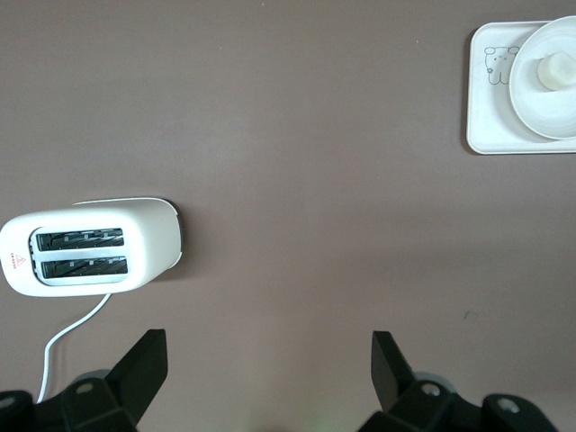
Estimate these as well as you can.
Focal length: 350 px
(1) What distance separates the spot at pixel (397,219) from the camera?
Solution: approx. 64.9 cm
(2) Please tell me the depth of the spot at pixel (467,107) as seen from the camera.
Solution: approx. 61.8 cm
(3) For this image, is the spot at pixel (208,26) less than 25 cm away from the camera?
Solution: no
